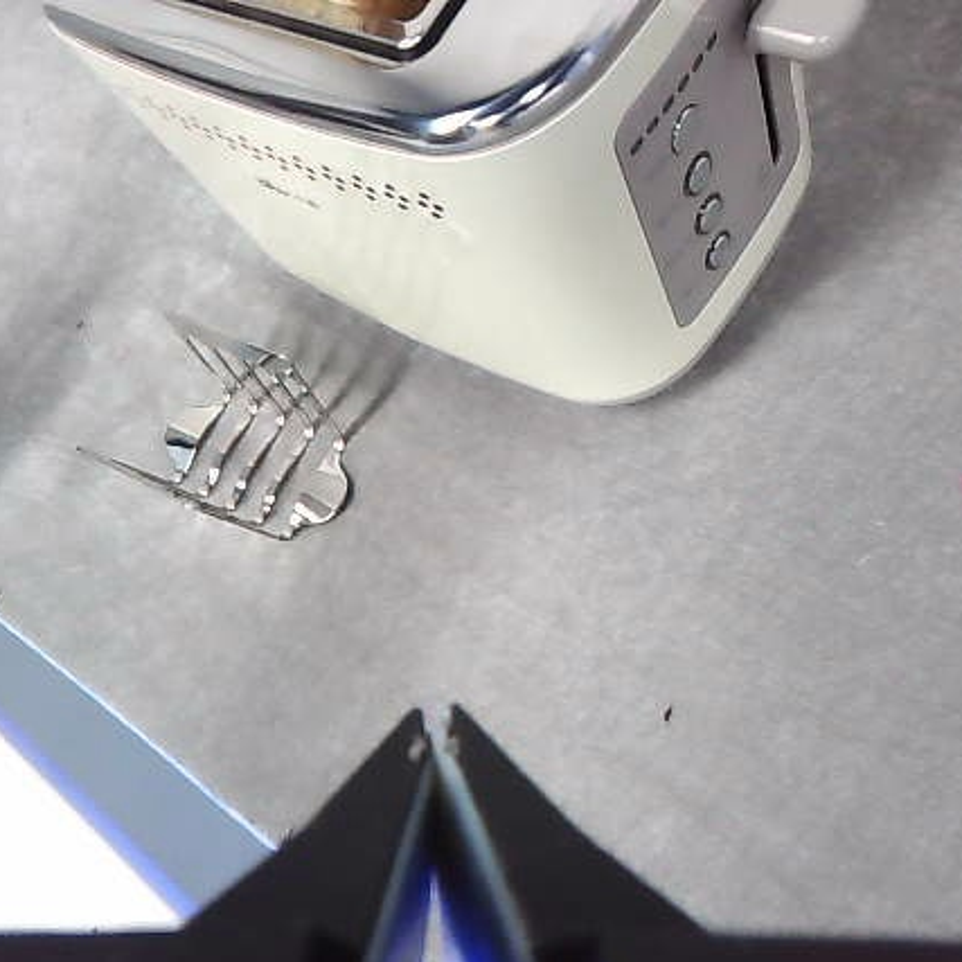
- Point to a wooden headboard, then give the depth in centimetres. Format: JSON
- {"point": null, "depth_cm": null}
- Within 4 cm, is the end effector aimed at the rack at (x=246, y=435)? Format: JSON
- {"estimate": false}
